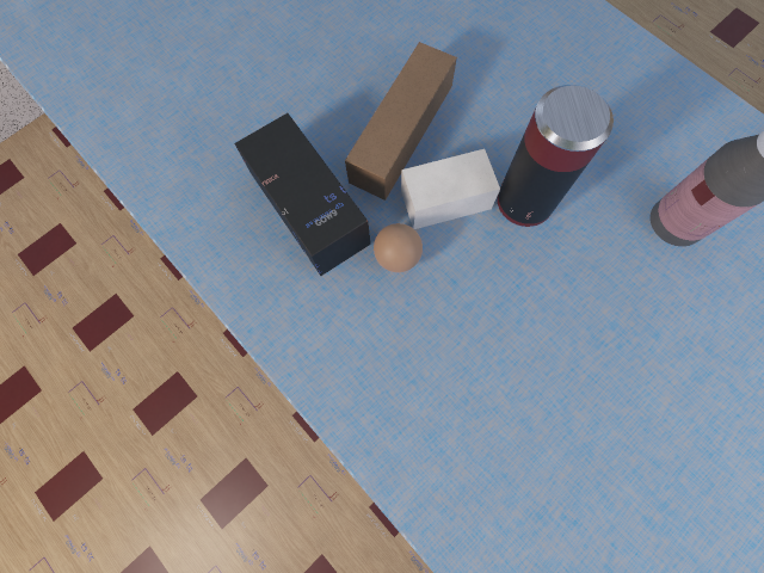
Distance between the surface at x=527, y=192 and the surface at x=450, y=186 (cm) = 6.5
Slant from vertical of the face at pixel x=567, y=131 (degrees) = 90
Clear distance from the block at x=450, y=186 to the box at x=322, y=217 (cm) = 4.2
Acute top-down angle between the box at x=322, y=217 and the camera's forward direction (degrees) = 31
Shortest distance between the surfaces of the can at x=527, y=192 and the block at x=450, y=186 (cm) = 0.6
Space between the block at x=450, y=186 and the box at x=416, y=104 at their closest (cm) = 0.9
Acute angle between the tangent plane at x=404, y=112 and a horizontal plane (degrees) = 0
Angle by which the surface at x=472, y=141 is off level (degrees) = 0
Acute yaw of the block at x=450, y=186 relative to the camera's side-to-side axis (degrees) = 15
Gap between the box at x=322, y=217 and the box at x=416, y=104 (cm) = 1.8
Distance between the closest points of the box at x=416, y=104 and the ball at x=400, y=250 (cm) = 3.6
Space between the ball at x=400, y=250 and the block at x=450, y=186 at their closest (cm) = 0.9
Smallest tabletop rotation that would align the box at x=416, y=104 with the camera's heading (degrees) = 32
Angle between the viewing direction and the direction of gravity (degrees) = 17
